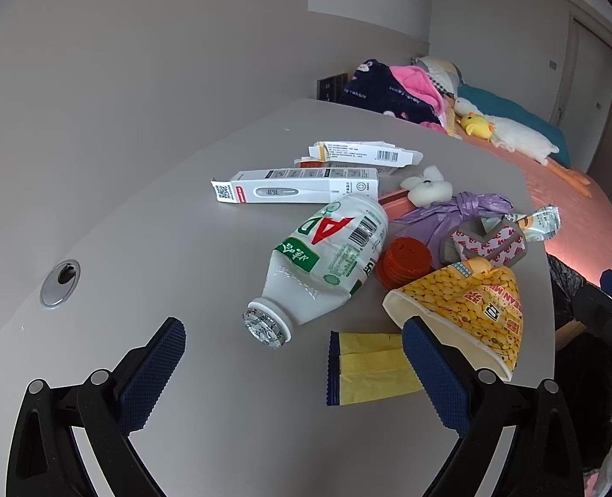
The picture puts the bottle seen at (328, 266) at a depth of eighteen centimetres.
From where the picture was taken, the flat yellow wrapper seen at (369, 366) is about fifteen centimetres away.
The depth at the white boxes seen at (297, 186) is twenty-four centimetres.
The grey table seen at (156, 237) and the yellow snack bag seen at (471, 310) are twenty-eight centimetres apart.
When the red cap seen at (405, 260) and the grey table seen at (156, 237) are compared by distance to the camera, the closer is the red cap.
